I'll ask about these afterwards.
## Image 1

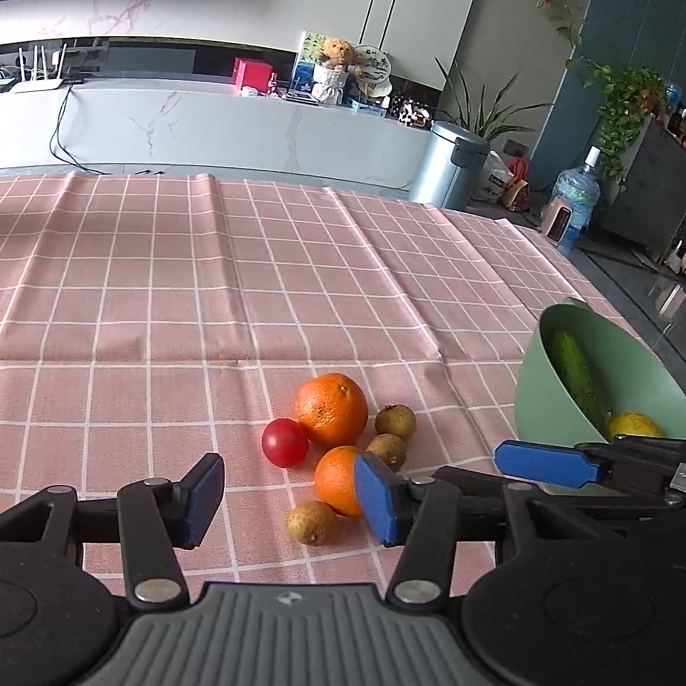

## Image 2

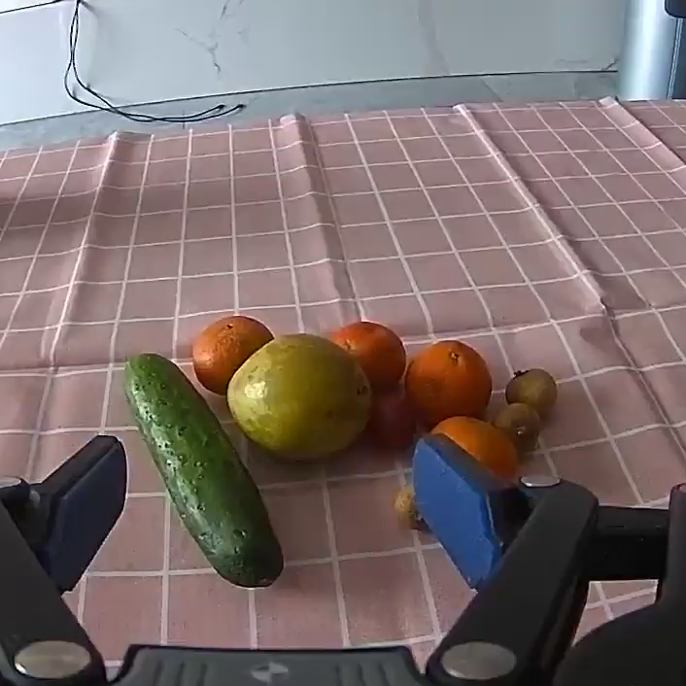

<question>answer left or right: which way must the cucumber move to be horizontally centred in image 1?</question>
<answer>left</answer>
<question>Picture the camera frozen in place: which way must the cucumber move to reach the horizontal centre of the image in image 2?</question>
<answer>right</answer>
